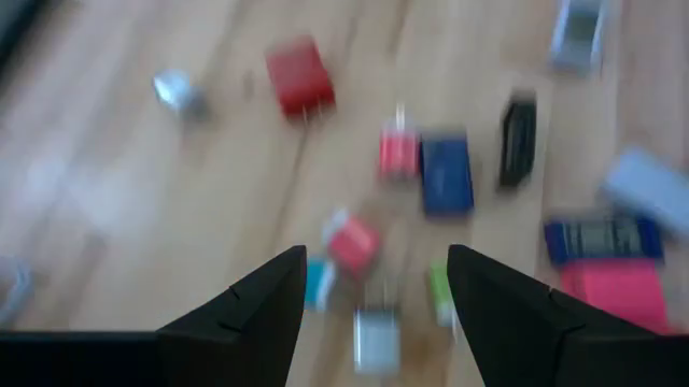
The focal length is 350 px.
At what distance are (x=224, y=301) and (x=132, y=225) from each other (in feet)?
0.869

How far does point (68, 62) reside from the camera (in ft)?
1.168

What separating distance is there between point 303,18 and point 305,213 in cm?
19.6

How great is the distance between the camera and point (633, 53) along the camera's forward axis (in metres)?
0.277

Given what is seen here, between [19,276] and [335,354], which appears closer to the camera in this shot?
[335,354]

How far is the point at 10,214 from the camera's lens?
30.3cm

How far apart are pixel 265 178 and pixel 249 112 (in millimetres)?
68

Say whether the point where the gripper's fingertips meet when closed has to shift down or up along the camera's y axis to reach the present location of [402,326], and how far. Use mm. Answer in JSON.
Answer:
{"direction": "down", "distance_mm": 68}

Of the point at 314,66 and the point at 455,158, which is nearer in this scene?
the point at 455,158

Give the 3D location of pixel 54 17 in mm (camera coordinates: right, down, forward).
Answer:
(-323, -198, 381)

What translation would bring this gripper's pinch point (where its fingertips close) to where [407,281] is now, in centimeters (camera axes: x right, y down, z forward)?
(3.2, 4.0, 13.3)

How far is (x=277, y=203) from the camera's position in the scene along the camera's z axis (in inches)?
10.75

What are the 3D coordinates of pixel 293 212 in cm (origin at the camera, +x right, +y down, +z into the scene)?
(-4.2, 1.2, 26.9)

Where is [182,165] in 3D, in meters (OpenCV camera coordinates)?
(-0.142, -0.027, 0.298)

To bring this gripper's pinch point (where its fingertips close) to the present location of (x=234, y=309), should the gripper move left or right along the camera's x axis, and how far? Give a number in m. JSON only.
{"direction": "left", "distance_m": 0.031}

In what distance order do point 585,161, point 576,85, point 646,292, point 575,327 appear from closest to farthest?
point 575,327 → point 646,292 → point 585,161 → point 576,85

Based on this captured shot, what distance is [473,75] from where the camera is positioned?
28.5 cm

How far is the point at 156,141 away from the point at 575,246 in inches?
13.30

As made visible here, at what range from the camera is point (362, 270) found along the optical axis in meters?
0.250

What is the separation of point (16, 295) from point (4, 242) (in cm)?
5.2

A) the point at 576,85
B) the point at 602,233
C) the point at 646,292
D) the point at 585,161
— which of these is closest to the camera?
the point at 646,292

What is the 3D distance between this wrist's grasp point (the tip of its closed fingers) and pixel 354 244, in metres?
0.119

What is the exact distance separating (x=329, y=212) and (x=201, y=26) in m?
0.237

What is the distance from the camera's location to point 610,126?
10.23 inches

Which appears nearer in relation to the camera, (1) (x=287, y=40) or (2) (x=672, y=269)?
(2) (x=672, y=269)

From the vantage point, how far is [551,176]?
0.252 m

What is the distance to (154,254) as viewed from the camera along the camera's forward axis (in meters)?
0.274
